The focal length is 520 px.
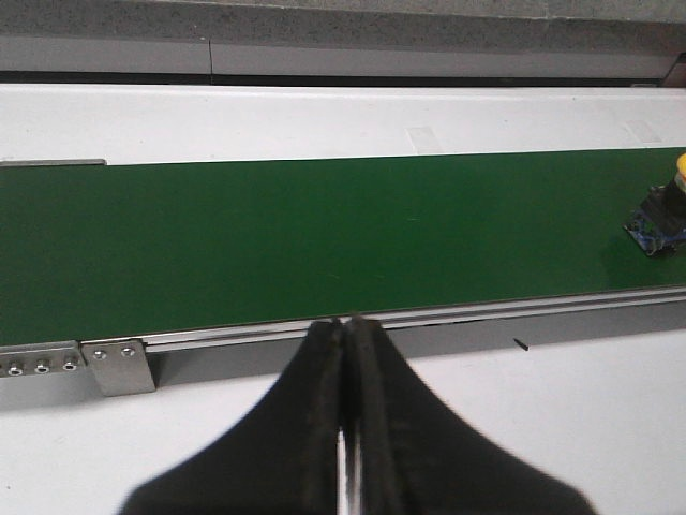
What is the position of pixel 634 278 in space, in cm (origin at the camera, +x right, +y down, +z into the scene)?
(21.1, 3.3, 38.6)

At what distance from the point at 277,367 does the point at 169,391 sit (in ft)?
0.244

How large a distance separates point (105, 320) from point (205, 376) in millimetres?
87

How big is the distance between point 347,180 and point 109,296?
0.194 m

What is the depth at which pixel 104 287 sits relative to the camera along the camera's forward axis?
12.99 inches

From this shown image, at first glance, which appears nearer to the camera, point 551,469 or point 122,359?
point 122,359

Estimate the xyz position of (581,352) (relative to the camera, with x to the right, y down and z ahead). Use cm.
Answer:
(18.9, 9.4, 42.2)

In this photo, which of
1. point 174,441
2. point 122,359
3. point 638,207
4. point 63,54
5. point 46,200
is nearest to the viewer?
point 122,359

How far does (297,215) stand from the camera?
1.282ft

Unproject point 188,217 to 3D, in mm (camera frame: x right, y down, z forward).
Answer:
(-111, -12, 376)

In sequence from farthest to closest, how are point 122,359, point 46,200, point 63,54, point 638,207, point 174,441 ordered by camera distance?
point 63,54, point 638,207, point 46,200, point 174,441, point 122,359

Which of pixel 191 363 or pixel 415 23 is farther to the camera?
pixel 415 23

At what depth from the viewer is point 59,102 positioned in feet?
1.756

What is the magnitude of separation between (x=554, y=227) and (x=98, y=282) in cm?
33.1

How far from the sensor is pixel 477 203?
42.1 cm

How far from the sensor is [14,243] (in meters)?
0.343

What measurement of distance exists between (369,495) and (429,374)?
0.333 metres

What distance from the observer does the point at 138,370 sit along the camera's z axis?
0.333 m

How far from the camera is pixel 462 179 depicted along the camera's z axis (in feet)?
1.440

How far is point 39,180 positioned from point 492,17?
1.525 feet

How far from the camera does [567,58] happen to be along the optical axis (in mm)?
643

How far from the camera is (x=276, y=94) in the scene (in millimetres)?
590

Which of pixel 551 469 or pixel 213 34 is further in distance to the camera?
pixel 213 34
